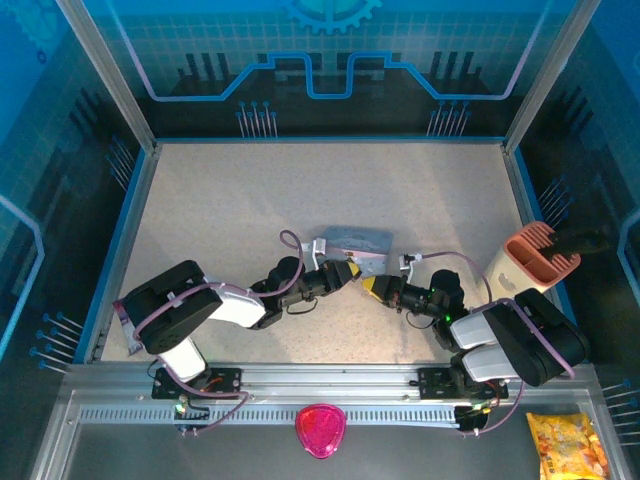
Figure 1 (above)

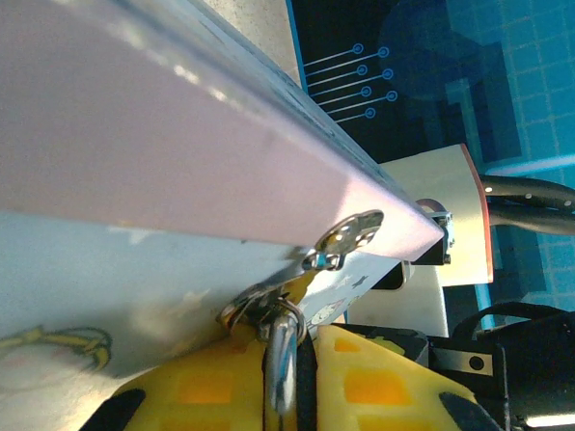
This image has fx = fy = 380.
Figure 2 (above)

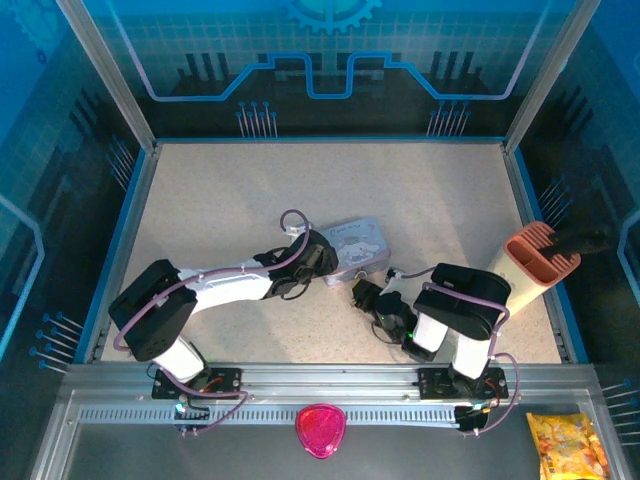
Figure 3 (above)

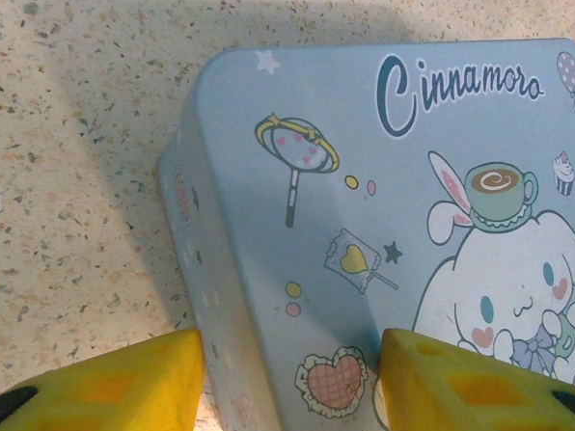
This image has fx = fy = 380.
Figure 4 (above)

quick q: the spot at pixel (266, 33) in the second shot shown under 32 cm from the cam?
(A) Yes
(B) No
(B)
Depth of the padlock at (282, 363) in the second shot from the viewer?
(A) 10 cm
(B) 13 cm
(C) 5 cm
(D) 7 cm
(D)
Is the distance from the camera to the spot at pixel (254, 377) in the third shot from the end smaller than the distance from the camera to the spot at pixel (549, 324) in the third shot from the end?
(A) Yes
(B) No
(A)
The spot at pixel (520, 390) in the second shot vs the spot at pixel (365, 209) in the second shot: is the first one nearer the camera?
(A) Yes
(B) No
(B)
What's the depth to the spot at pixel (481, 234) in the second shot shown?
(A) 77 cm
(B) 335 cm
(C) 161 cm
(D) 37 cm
(D)
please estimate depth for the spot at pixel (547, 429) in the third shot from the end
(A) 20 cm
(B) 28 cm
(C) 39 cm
(A)
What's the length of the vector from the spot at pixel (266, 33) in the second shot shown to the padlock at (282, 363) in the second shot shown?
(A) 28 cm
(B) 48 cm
(B)
